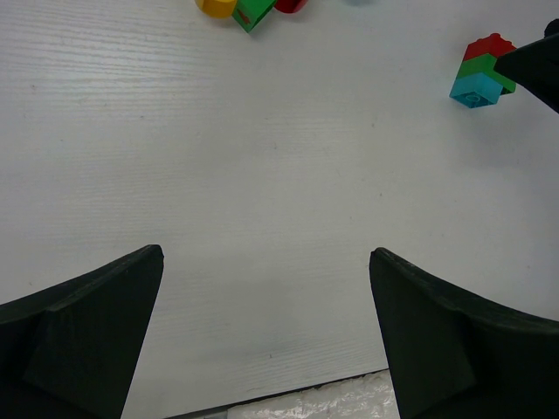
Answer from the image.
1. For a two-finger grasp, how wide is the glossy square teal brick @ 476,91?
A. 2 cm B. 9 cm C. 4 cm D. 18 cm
C
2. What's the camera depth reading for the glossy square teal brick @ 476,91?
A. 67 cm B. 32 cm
B
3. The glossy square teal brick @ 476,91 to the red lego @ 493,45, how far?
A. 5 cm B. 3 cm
A
